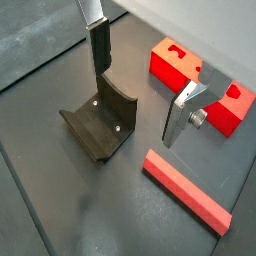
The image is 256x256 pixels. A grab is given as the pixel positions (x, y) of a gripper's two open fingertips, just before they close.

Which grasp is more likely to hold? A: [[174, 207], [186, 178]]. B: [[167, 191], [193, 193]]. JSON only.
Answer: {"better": "A", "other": "too_narrow"}

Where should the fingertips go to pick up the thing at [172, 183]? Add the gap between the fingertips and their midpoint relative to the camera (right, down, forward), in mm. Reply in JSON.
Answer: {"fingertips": [[182, 217], [193, 182]], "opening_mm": 54, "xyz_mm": [111, 94, 273]}

